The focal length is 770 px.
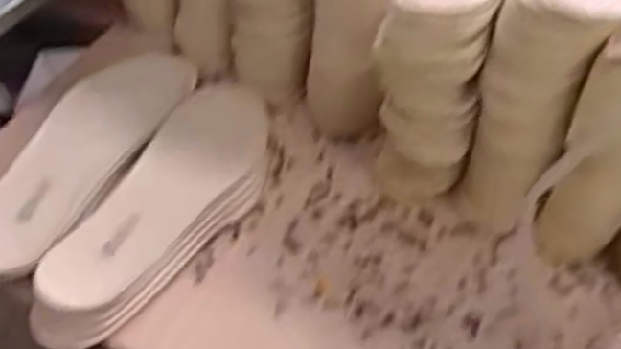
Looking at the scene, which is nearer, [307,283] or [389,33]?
[389,33]

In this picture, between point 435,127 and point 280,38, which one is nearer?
point 435,127

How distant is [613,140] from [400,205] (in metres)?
0.200

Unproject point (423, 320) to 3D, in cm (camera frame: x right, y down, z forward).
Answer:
(8.3, 10.8, 56.6)

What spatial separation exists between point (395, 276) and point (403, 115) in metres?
0.125

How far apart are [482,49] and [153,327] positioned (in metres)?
0.300

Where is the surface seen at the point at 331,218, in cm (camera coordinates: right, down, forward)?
(1.7, 3.5, 62.2)

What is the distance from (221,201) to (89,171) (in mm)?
112

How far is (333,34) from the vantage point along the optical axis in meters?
0.601

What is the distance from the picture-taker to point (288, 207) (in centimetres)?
62.7

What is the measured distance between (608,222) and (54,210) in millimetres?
406

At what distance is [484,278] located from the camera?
590mm

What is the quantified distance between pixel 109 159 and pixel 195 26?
163 millimetres

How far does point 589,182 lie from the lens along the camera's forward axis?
1.693 feet

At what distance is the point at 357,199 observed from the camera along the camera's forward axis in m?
0.635

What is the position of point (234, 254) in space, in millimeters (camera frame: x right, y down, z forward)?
(-59, 62, 595)

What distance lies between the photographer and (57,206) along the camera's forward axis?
584 millimetres

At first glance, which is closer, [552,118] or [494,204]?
[552,118]

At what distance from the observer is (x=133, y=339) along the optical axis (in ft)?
1.770

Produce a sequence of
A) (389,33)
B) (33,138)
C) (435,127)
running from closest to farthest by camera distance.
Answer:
1. (389,33)
2. (435,127)
3. (33,138)

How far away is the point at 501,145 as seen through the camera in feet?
1.813

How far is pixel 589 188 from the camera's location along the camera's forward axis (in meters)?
0.522

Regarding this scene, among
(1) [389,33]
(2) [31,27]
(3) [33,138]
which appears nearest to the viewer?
(1) [389,33]
